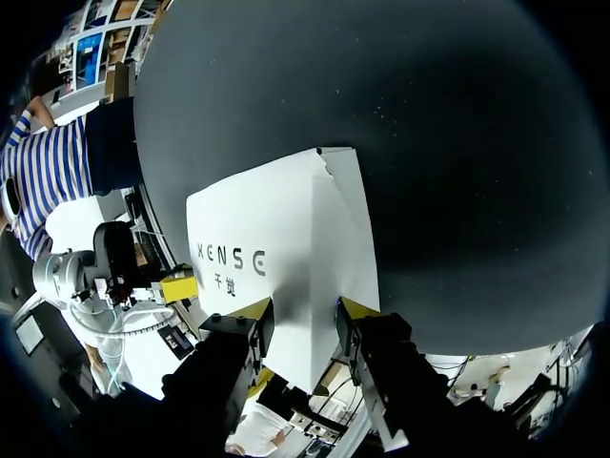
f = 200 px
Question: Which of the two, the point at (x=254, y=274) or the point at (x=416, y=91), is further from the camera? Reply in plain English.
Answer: Between the point at (x=416, y=91) and the point at (x=254, y=274), the one that lies farther from the camera is the point at (x=254, y=274).

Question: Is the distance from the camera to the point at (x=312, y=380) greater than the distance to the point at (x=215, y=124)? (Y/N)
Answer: N

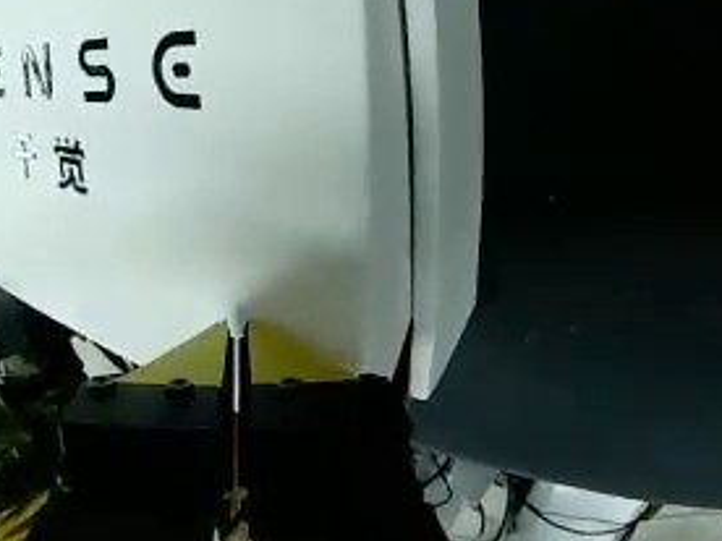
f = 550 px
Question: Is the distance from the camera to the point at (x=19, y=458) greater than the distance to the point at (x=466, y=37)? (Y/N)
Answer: Y

